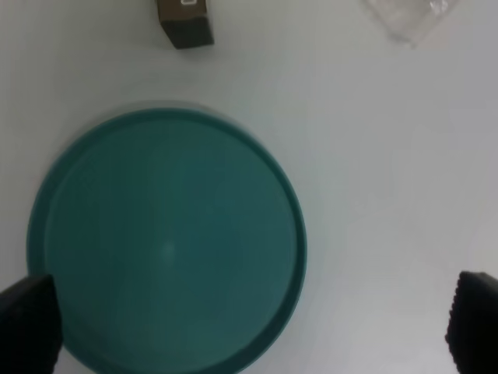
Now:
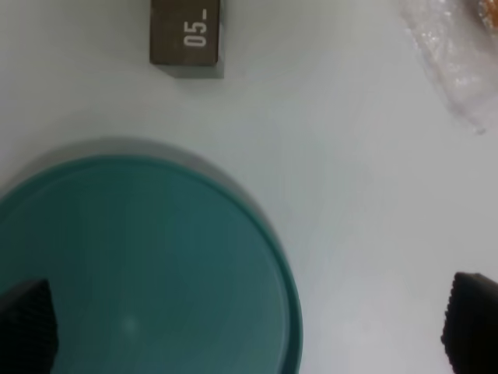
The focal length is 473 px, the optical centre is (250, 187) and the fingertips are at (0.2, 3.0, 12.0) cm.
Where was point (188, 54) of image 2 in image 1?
[185, 11]
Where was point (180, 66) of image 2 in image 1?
[181, 20]
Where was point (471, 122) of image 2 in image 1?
[405, 41]
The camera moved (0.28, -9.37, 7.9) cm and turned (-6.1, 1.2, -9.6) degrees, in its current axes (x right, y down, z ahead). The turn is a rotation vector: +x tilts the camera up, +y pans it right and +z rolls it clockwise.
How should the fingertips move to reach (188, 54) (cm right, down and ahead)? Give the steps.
In image 1: (185, 11)
Lens distortion: small
Corrected for the turn = (185, 11) rotated by (6.1, -1.2, 9.6) degrees = (208, -59)
Disparity in y = -59 - 54 = -113 px
Pixels from centre = -59 - 187 = -246 px
Depth = (focal length · move down - pixels from centre · move ahead) / disparity = (473 · (-9.37) - (-246) · 7.9) / (-113) = (-4432.01 - (-1943.4)) / (-113) = -2488.61 / (-113) = 22.0 cm
Right of the camera = (x - centre x) · depth / focal length = (188 - 250) · 22.0 / 473 = -2.9 cm
Down from the camera = (y - centre y) · depth / focal length = (54 - 187) · 22.0 / 473 = -6.2 cm
From the fingertips = (right, down, depth) - fingertips = (-2.9, -6.2, 22.0) - (0.2, 3.0, 12.0) = (-3.1, -9.2, 10.0) cm
Between the fingers? no
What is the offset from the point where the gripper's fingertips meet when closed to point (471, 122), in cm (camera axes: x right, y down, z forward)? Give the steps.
In image 1: (405, 41)
Lens distortion: small
Corrected for the turn = (405, 41) rotated by (6.1, -1.2, 9.6) degrees = (427, 14)
Disparity in y = 14 - 122 = -108 px
Pixels from centre = 14 - 187 = -173 px
Depth = (focal length · move down - pixels from centre · move ahead) / disparity = (473 · (-9.37) - (-173) · 7.9) / (-108) = (-4432.01 - (-1366.7)) / (-108) = -3065.31 / (-108) = 28.4 cm
Right of the camera ≈ 13.0 cm
Down from the camera ≈ -3.8 cm
From the fingertips = (right, down, depth) - fingertips = (13.0, -3.8, 28.4) - (0.2, 3.0, 12.0) = (12.8, -6.8, 16.4) cm
Between the fingers? no
